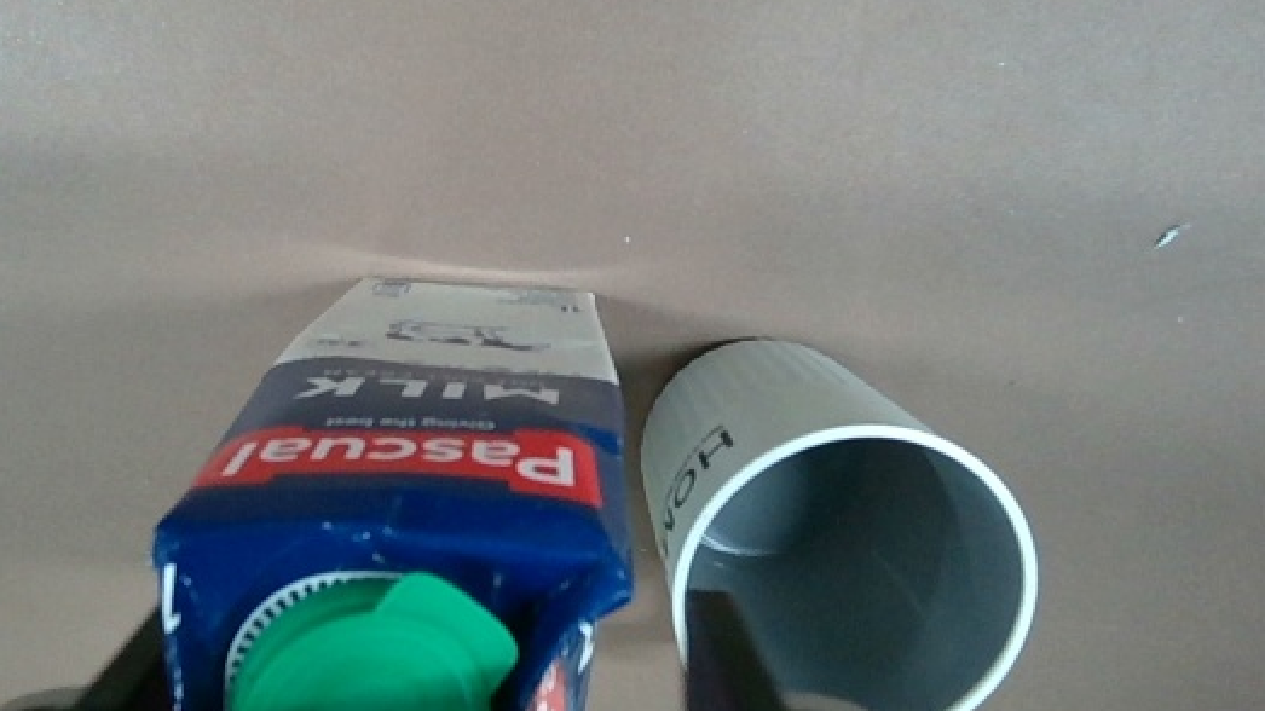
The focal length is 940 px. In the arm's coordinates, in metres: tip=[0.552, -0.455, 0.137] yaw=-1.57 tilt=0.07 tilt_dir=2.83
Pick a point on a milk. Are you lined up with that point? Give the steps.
Milk: at (407, 535)
Where the gripper would land: (449, 657)
Error right in the image ≈ -0.001 m
Error up in the image ≈ 0.041 m
Image right, in the arm's axes = (cos(yaw), sin(yaw)) = (cos(-1.57), sin(-1.57)) = (0.001, -1.000)
Image up, in the arm's axes = (-sin(yaw), cos(yaw)) = (1.000, 0.001)
Move = error right · image right + error up · image up = -0.001 · (0.001, -1.000) + 0.041 · (1.000, 0.001) = (0.041, 0.001) m
Target = tip + move = (0.552, -0.455) + (0.041, 0.001) = (0.593, -0.454) m
Length of the move = √(0.041² + 0.001²) = 0.041 m
Lined up (within 0.02 m)? 0.041 ≥ 0.02, so no
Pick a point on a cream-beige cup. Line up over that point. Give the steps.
Cream-beige cup: at (852, 545)
Where the gripper would land: (449, 657)
Error right in the image ≈ 0.111 m
Error up in the image ≈ -0.031 m (measured parallel to the ground, though from here the point appears above the landing spot)
Image right, in the arm's axes = (cos(yaw), sin(yaw)) = (cos(-1.57), sin(-1.57)) = (0.001, -1.000)
Image up, in the arm's axes = (-sin(yaw), cos(yaw)) = (1.000, 0.001)
Move = error right · image right + error up · image up = 0.111 · (0.001, -1.000) + (-0.031) · (1.000, 0.001) = (-0.031, -0.111) m
Target = tip + move = (0.552, -0.455) + (-0.031, -0.111) = (0.521, -0.566) m
Length of the move = √((-0.031)² + (-0.111)²) = 0.115 m
Lined up already (within 0.02 m)? 0.115 ≥ 0.02, so no
